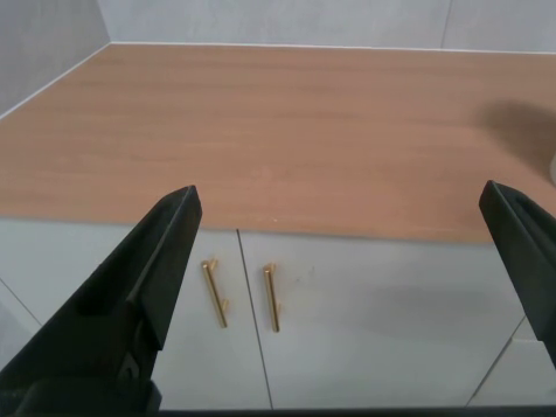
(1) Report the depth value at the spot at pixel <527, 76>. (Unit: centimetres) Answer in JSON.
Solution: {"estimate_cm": 69.1}
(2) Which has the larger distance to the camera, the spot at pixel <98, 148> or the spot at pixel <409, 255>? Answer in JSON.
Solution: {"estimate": "spot at pixel <98, 148>"}
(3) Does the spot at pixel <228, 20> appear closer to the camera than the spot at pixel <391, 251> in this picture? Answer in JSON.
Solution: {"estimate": false}
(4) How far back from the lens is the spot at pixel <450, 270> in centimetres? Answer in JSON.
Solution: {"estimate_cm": 44.3}
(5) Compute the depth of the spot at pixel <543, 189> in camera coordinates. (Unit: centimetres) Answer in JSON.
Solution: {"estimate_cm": 43.1}
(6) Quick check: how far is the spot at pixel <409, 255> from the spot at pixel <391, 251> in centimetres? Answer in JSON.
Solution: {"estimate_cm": 2.2}
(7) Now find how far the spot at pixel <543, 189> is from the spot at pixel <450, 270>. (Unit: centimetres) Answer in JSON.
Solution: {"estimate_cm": 15.1}
